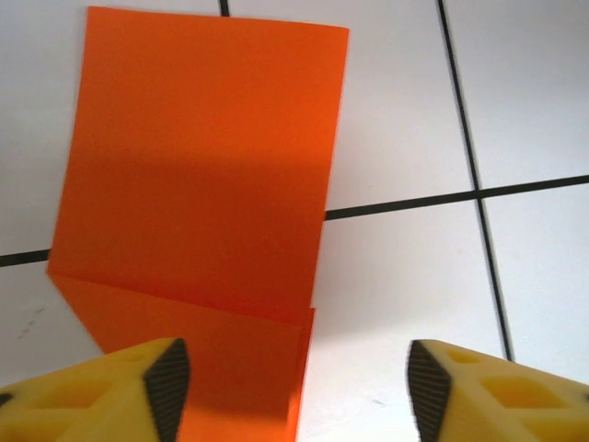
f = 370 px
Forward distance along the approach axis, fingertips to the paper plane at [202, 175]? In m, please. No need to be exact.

Approx. 0.06 m

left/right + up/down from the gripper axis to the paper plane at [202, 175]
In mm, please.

Left: 36 mm / up: 27 mm

